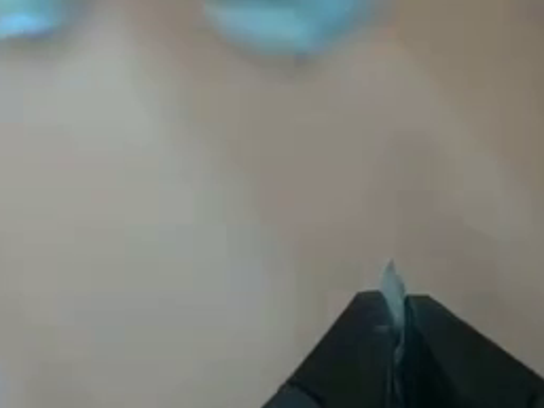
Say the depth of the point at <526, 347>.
The depth is 108 mm.
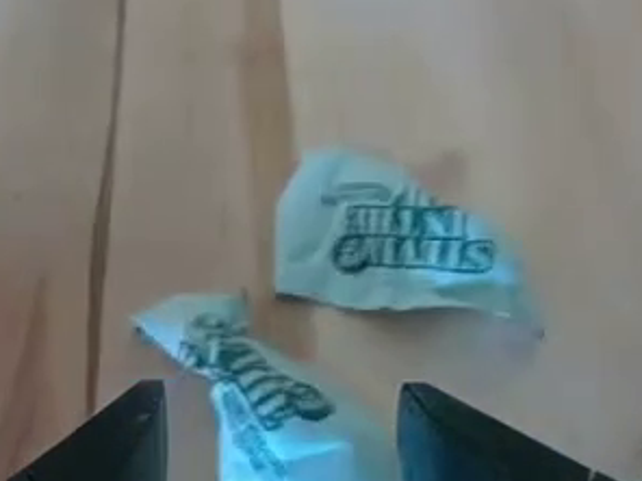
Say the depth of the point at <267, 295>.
The depth is 143 mm.
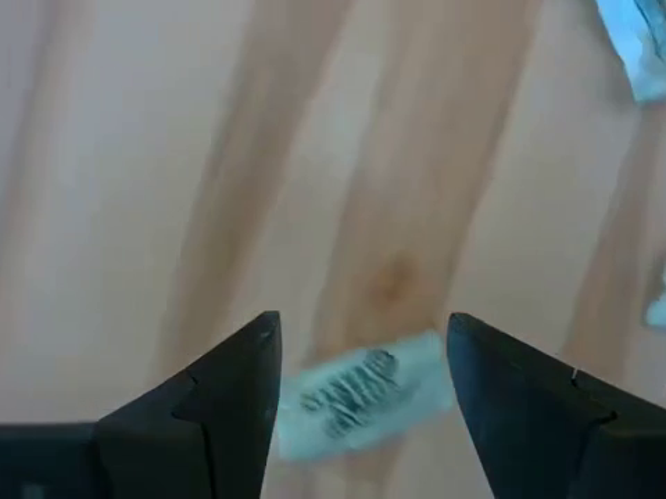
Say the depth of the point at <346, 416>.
The depth is 145 mm.
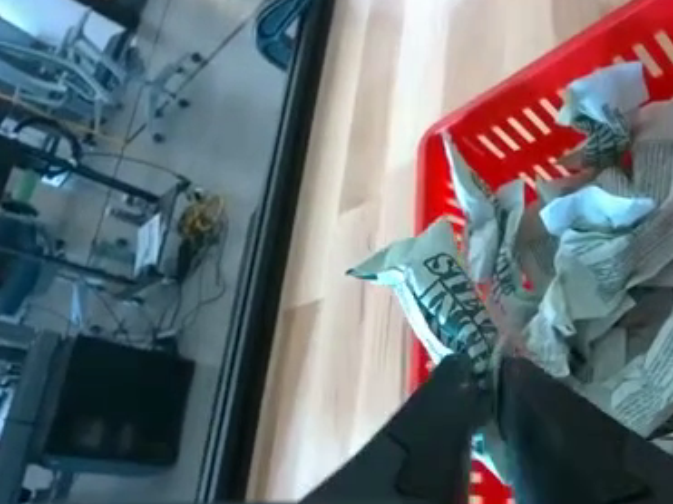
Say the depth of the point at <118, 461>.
The depth is 2424 mm.
